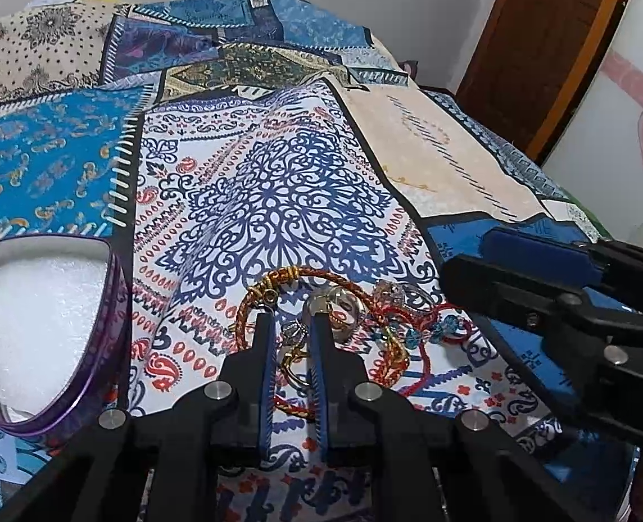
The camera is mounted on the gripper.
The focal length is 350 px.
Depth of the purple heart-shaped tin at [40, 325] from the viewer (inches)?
4.4 inches
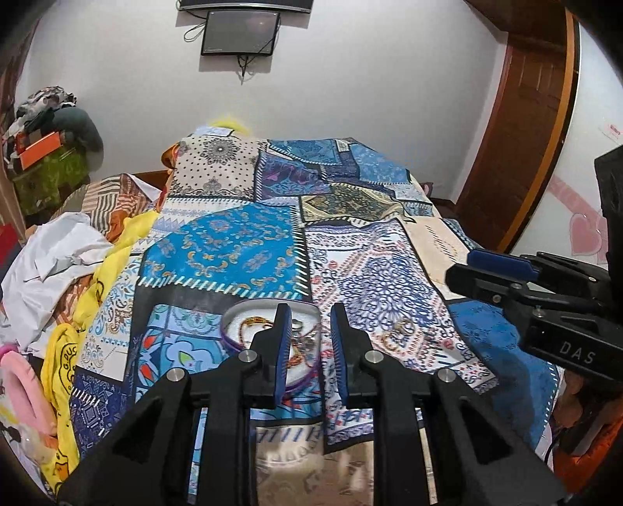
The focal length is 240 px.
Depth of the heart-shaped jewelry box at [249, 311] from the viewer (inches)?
9.0 inches
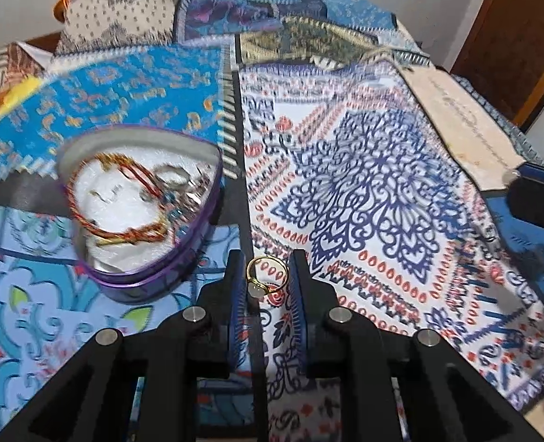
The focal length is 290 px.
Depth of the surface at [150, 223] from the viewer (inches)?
5.4 inches
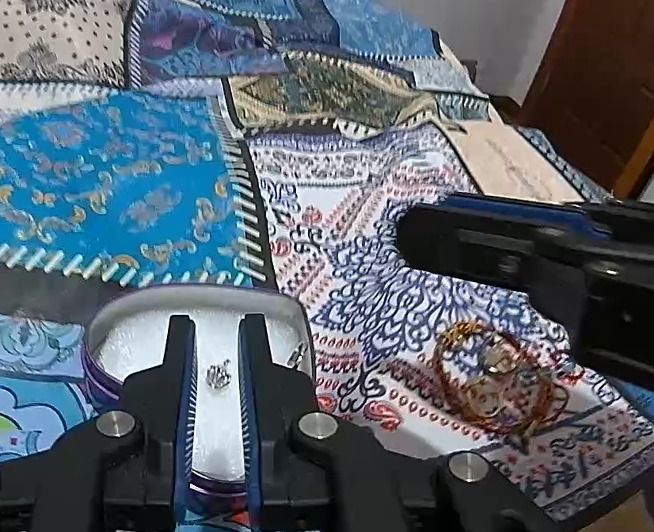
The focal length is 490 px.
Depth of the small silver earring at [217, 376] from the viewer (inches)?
7.7 inches
